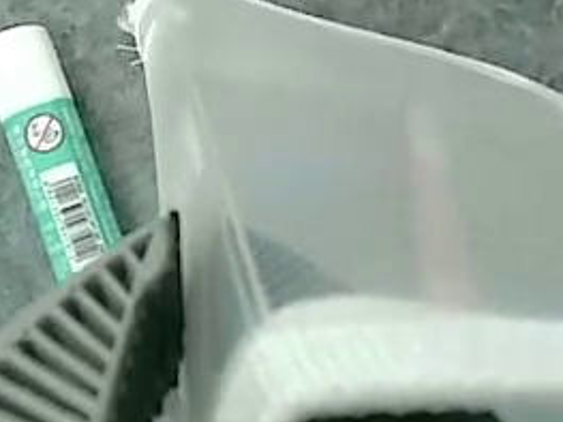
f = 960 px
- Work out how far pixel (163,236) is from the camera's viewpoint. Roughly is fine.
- ~14 centimetres
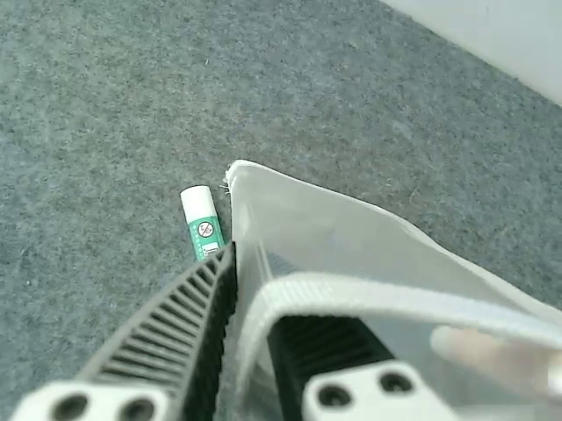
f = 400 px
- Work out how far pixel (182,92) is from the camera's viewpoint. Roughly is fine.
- ~33 centimetres
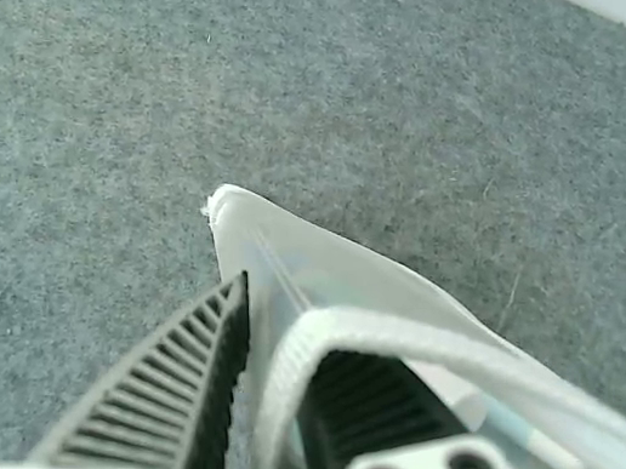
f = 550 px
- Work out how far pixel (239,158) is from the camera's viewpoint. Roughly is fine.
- ~34 centimetres
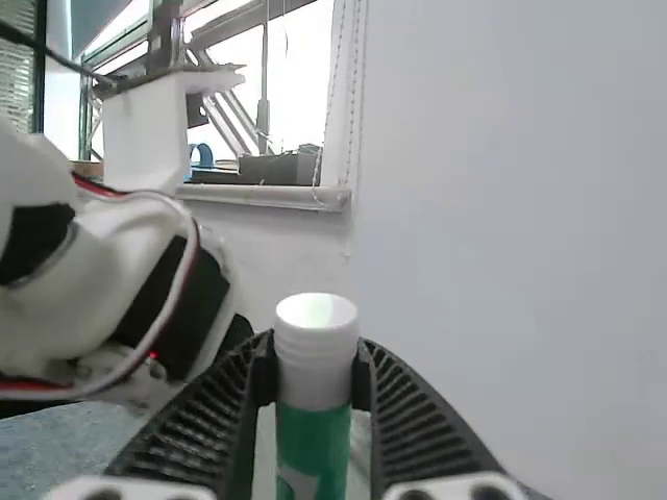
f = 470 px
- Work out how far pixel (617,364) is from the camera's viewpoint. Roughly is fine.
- ~46 centimetres
